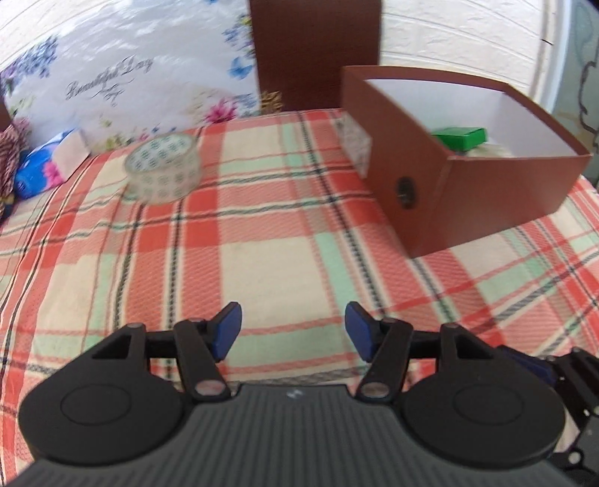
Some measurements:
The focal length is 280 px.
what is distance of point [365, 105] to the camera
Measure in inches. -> 9.1 in
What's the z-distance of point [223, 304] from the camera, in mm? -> 193 mm
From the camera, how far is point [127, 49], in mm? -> 288 mm
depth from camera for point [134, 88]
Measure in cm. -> 33.7 cm
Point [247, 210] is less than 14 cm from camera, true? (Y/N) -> N
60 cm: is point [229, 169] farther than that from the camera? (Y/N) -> N
